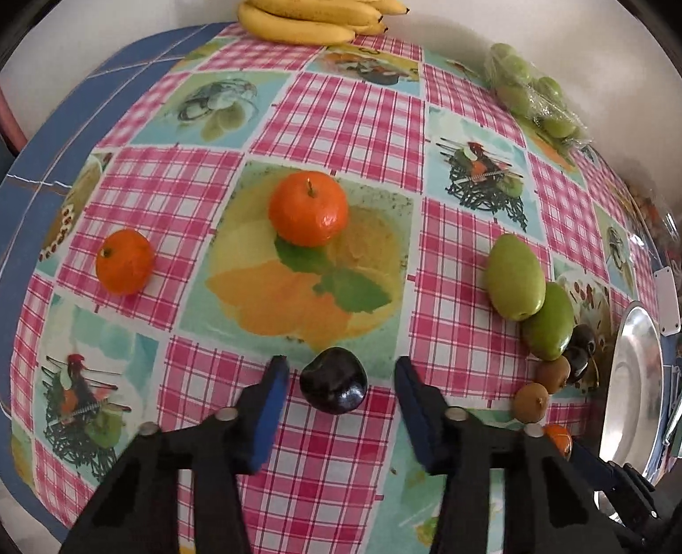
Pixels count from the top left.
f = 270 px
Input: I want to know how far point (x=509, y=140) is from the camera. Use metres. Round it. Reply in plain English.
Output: Looking through the camera, point (x=509, y=140) is about 0.22m away.
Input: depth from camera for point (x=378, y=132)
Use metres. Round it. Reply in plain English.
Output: The camera is separated from point (x=378, y=132) by 0.19m.
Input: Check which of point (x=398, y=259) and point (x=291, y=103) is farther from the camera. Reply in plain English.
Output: Seen from the camera, of point (x=398, y=259) and point (x=291, y=103) the further one is point (x=291, y=103).
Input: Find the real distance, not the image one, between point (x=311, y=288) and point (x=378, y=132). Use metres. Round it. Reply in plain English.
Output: The estimated distance from point (x=378, y=132) to point (x=311, y=288) is 0.14m.
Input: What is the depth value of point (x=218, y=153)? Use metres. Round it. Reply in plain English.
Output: From the look of it, point (x=218, y=153) is 0.16m from the camera.
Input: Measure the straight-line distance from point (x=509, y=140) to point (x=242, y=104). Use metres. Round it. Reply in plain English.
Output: The distance separating point (x=509, y=140) and point (x=242, y=104) is roughly 0.26m.
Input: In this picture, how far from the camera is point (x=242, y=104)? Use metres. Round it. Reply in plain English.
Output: The estimated depth of point (x=242, y=104) from the camera is 0.19m.
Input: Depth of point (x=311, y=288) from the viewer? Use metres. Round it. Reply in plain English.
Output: The distance between the lens and point (x=311, y=288) is 0.14m.
